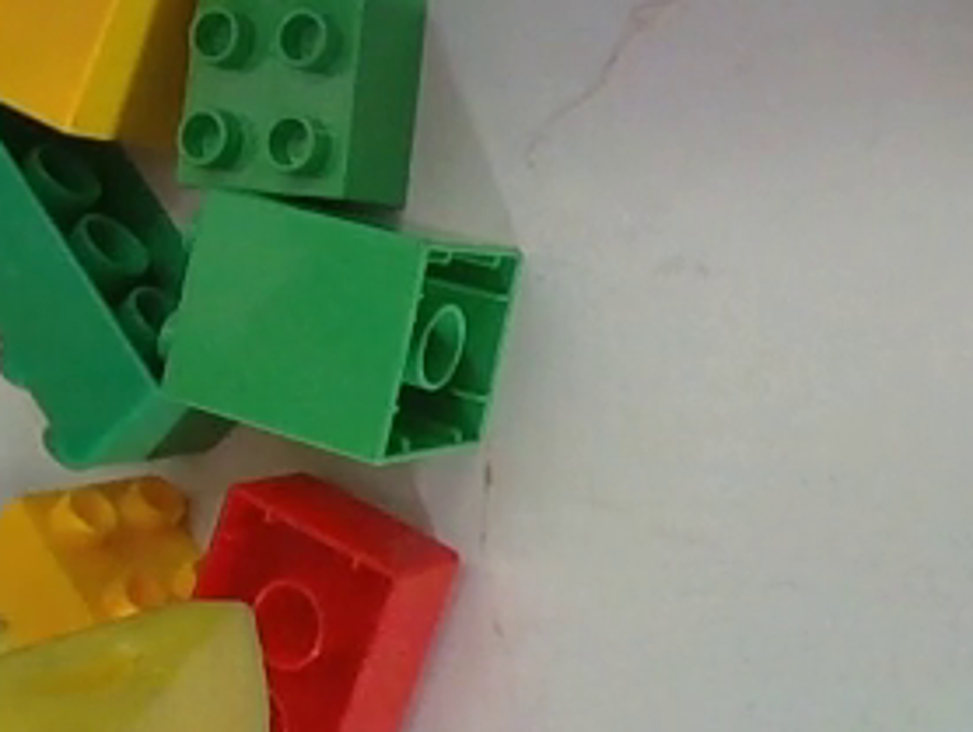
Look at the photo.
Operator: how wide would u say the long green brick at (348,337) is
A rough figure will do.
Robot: 31 mm
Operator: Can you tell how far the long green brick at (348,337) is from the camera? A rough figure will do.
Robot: 191 mm
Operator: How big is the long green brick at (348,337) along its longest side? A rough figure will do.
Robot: 47 mm
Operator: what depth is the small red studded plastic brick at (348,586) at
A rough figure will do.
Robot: 197 mm
